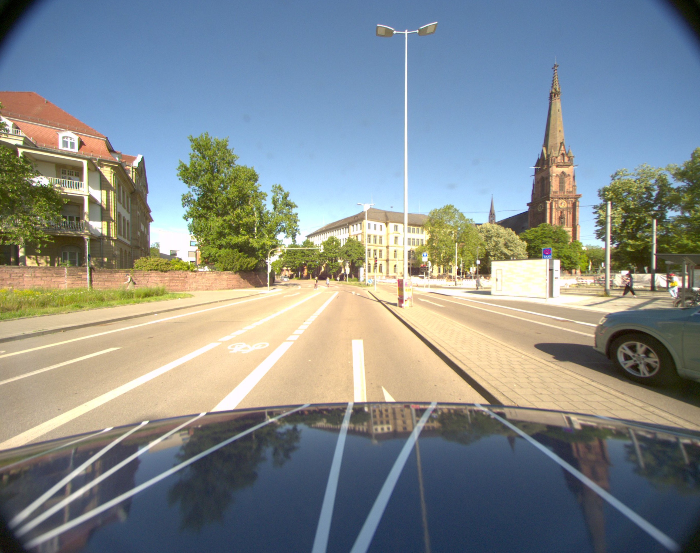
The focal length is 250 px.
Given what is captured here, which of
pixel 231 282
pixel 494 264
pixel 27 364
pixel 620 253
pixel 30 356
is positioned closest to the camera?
pixel 27 364

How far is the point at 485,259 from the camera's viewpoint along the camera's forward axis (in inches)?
2849

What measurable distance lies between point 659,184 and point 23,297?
7380 centimetres

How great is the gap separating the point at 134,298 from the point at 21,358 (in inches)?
460

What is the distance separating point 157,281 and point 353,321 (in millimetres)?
23654

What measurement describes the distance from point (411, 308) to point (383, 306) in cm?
195

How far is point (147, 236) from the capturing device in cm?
5082

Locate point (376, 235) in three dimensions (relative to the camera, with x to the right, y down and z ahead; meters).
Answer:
(7.99, -14.20, 78.88)

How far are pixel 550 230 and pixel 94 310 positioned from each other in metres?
101

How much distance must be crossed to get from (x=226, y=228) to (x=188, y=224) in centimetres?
693

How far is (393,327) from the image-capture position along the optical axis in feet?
26.2

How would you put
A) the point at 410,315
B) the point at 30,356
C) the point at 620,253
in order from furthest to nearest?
the point at 620,253, the point at 410,315, the point at 30,356

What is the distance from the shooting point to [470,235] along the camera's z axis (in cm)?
6161

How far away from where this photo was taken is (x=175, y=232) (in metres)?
75.5

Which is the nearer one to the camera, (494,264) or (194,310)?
(194,310)

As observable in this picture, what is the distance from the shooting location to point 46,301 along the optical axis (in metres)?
11.3

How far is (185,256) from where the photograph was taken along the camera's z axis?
76985 mm

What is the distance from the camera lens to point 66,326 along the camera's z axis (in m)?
8.82

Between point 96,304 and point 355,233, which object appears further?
point 355,233

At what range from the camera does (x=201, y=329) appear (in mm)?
8505

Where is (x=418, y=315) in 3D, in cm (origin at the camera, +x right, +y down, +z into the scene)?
(258, 138, 945)

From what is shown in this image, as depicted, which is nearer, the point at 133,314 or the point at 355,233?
the point at 133,314

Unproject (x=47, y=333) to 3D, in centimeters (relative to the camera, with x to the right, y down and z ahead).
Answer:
(-961, 170, 779)
